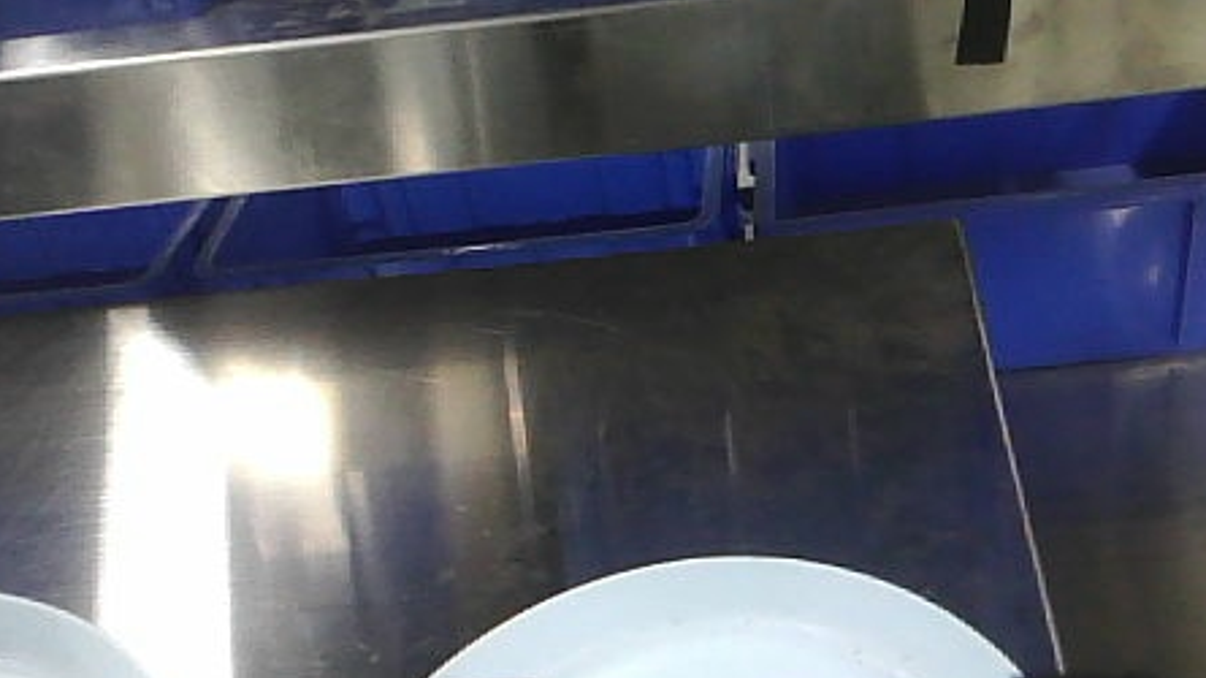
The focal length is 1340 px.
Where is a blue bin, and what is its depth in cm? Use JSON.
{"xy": [635, 202], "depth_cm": 121.7}
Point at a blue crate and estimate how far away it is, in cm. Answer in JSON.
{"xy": [1147, 223], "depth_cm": 101.7}
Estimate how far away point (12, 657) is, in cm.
40.0
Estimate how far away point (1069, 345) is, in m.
1.10
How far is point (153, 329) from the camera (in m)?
0.55
